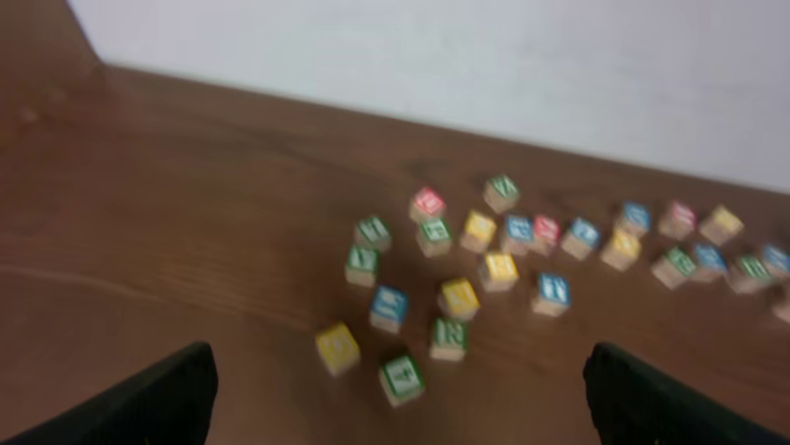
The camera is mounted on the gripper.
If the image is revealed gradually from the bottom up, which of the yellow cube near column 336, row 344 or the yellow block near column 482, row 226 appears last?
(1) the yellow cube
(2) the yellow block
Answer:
2
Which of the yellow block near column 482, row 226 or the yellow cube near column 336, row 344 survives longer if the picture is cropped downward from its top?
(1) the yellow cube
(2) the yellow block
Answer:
1
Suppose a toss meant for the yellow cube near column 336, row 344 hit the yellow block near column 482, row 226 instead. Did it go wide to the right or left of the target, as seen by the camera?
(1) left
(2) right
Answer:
2
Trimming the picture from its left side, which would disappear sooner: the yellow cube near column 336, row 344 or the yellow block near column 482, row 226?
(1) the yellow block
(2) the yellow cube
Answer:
2
